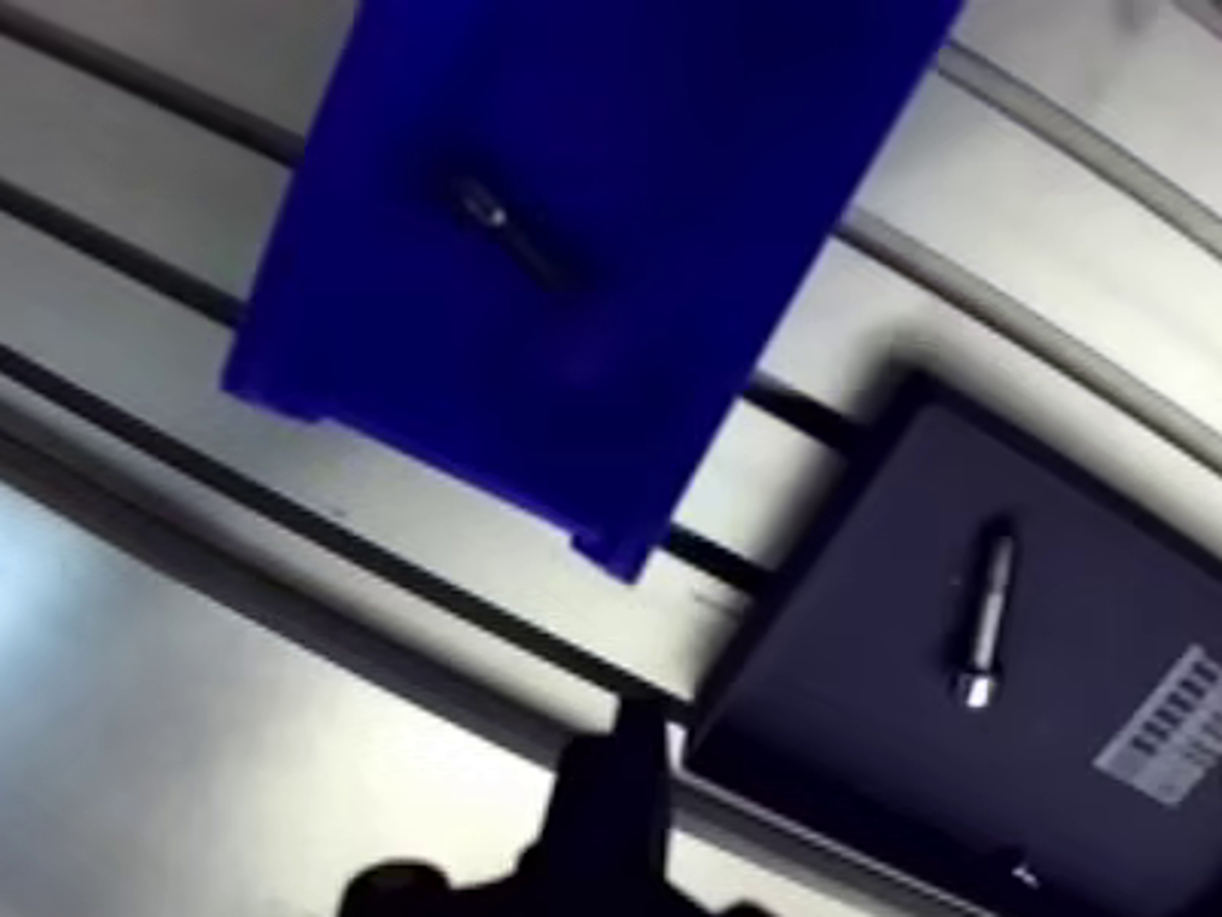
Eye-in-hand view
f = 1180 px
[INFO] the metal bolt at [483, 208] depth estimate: 0.275 meters
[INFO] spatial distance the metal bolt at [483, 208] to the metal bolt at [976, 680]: 0.182 meters
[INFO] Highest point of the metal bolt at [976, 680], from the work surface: 0.018 meters
